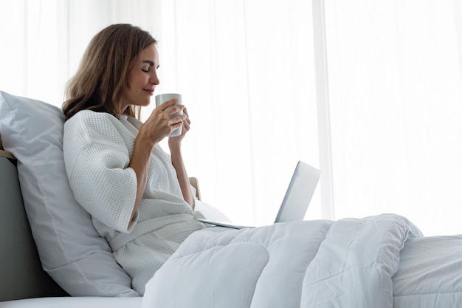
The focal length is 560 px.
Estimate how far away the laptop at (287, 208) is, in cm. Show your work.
Edge pixels: (212, 226), (315, 168)
Real span ≈ 33.6 cm
Span in the image = √((315 - 212)² + (226 - 168)²) = 118 px
Depth = focal length · real span / span in the image = 560 · 33.6 / 118 = 159.5 cm
